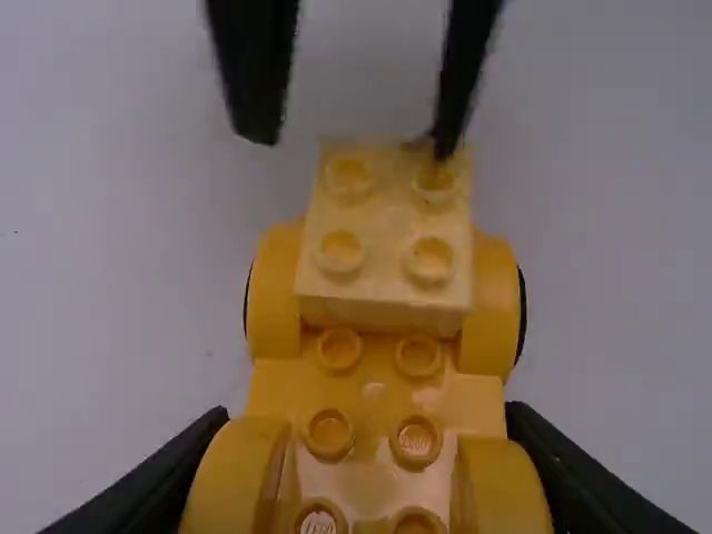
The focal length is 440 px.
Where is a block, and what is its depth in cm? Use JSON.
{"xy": [384, 266], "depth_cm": 8.1}
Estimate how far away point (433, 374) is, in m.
0.087
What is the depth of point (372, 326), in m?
0.088
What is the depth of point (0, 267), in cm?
12.7
